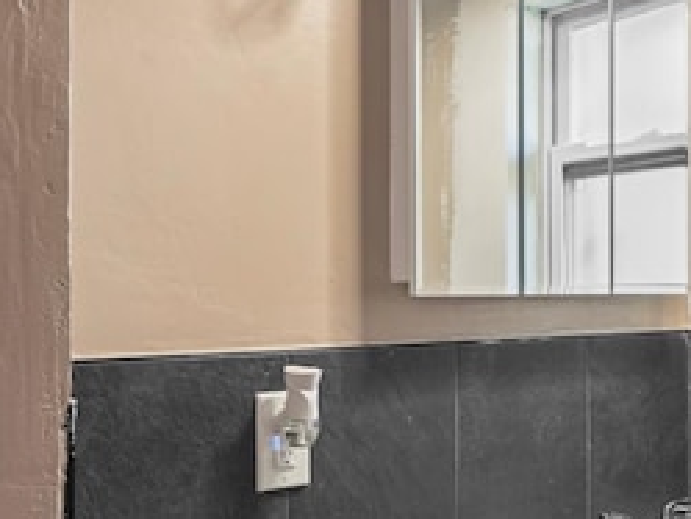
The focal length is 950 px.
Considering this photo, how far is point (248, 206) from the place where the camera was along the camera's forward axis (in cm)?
139

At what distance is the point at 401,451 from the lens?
4.95ft

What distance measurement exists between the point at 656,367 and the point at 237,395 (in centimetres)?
98

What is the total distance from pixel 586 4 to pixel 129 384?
1.12 m

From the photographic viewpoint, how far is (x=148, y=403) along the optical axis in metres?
1.26

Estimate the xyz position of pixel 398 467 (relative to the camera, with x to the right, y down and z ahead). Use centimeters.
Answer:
(8, 33, 150)

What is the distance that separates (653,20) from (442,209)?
28.2 inches

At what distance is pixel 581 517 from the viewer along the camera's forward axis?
1.78 meters

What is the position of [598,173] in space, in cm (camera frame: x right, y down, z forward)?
(47, -16, 184)

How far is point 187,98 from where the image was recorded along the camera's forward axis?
1.33 metres

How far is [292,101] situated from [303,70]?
0.05m

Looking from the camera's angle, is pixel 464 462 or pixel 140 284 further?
pixel 464 462

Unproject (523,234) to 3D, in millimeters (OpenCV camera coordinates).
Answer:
(306, -42, 1679)

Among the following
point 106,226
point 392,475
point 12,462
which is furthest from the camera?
point 392,475

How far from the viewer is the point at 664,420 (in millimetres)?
1949

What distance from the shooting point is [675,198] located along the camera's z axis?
1.97 metres

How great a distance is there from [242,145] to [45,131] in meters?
0.91

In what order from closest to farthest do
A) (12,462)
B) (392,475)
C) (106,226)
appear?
(12,462)
(106,226)
(392,475)

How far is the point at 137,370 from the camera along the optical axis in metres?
1.25

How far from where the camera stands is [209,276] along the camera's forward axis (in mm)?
1342

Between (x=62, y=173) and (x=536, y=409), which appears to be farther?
(x=536, y=409)

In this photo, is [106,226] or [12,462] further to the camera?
[106,226]

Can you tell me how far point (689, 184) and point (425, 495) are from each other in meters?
0.91
